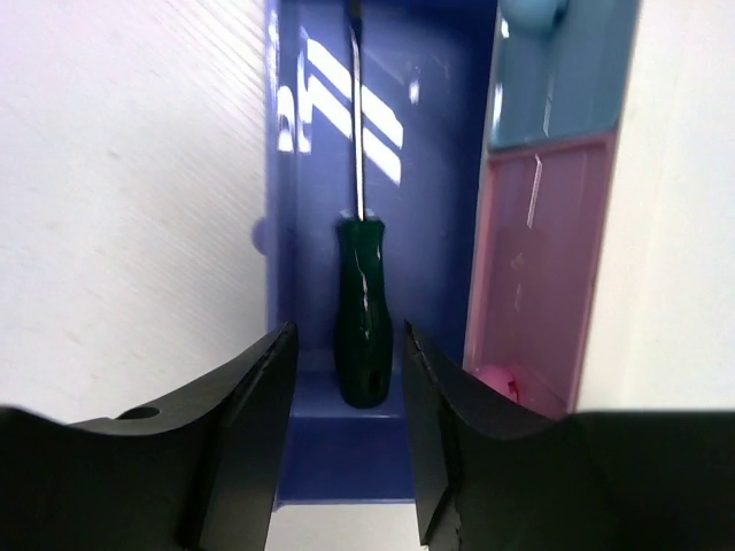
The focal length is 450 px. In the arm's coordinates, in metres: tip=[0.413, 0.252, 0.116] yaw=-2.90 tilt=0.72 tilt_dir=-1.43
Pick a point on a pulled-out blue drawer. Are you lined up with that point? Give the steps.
Pulled-out blue drawer: pixel (436, 138)
Going straight down, the gripper lands at: (342, 285)
Gap right in the image ≈ 0.049 m
Gap up in the image ≈ 0.075 m
Image right, in the arm's axes = (cos(yaw), sin(yaw)) = (cos(-2.90), sin(-2.90)) = (-0.971, -0.239)
Image up, in the arm's axes = (-sin(yaw), cos(yaw)) = (0.239, -0.971)
Move = gap right · image right + gap up · image up = 0.049 · (-0.971, -0.239) + 0.075 · (0.239, -0.971) = (-0.030, -0.085) m
New position = tip + move = (0.413, 0.252) + (-0.030, -0.085) = (0.383, 0.167) m
Distance to move = √((-0.030)² + (-0.085)²) = 0.090 m
Lined up (within 0.02 m)? 0.090 ≥ 0.02, so no
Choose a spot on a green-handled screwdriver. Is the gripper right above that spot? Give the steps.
Green-handled screwdriver: pixel (364, 311)
Going straight down, the gripper lands at: (342, 285)
Gap right in the image ≈ 0.011 m
Gap up in the image ≈ -0.013 m
Image right, in the arm's axes = (cos(yaw), sin(yaw)) = (cos(-2.90), sin(-2.90)) = (-0.971, -0.239)
Image up, in the arm's axes = (-sin(yaw), cos(yaw)) = (0.239, -0.971)
Move = gap right · image right + gap up · image up = 0.011 · (-0.971, -0.239) + (-0.013) · (0.239, -0.971) = (-0.014, 0.010) m
New position = tip + move = (0.413, 0.252) + (-0.014, 0.010) = (0.399, 0.262) m
Distance to move = √((-0.014)² + 0.010²) = 0.017 m
Lined up (within 0.02 m)? 0.017 < 0.02, so yes
